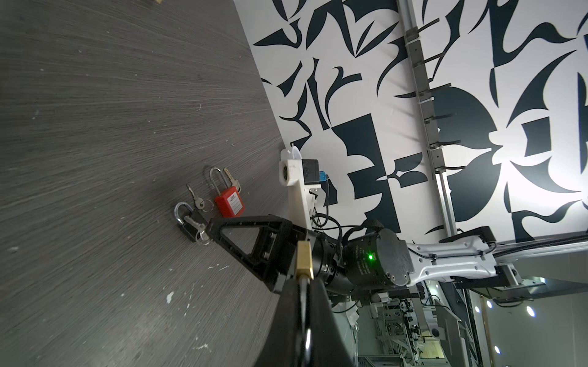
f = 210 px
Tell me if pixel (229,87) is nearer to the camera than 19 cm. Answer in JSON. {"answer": false}
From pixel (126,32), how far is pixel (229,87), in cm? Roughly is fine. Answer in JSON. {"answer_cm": 21}
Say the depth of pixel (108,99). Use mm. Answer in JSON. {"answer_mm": 226}
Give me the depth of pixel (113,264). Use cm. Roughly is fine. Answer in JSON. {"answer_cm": 19}
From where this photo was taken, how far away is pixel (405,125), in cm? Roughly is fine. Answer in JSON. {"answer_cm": 65}
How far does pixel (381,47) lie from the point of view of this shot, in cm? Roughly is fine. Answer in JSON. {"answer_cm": 61}
